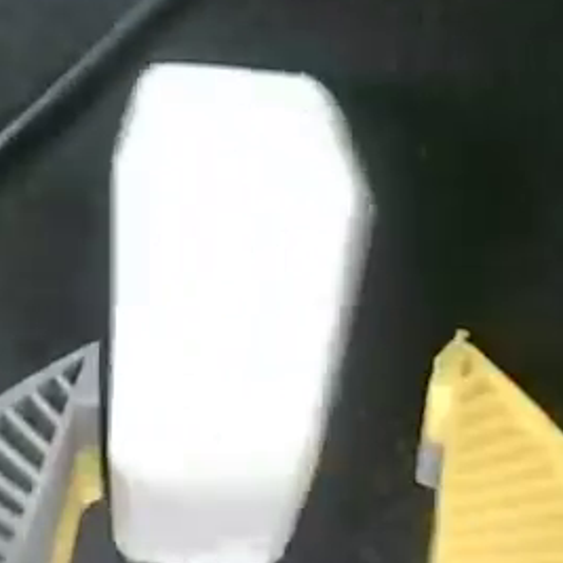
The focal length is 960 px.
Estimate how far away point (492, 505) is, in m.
0.094
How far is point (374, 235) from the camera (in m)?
0.117
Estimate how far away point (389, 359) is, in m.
0.119
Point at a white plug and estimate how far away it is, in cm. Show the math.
Pixel: (241, 205)
Endpoints: (113, 315), (347, 326)
Apparent span = √((347 - 113)² + (326 - 315)²) = 234 px
True span ≈ 2.2 cm
Depth = focal length × true span / apparent span = 960 × 2.2 / 234 = 9.0 cm
